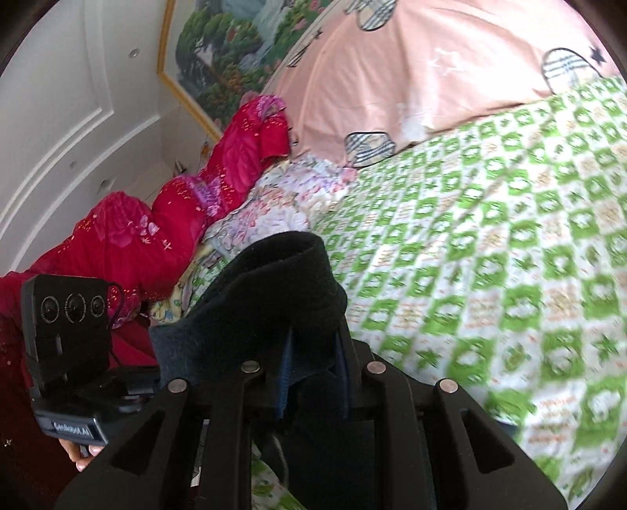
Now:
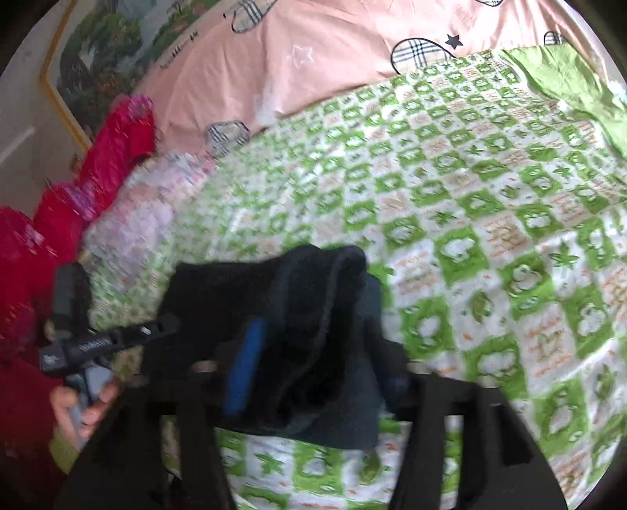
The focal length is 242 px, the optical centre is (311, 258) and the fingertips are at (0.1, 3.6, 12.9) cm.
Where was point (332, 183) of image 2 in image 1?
[494, 243]
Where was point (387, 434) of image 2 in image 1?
out of view
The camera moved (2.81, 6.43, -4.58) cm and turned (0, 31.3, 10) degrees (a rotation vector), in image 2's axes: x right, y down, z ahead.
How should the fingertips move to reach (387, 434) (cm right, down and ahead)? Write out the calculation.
Match in image 1: out of view, so can't triangulate
Estimated depth ~ 11.5 cm
Right of the camera ~ 4.8 cm
Down from the camera ~ 10.8 cm
From the fingertips = (right, down, depth) - fingertips = (4.8, 10.8, 11.5) - (0.1, 3.6, 12.9) = (4.7, 7.2, -1.4) cm
Is that point where the fingertips would close? no
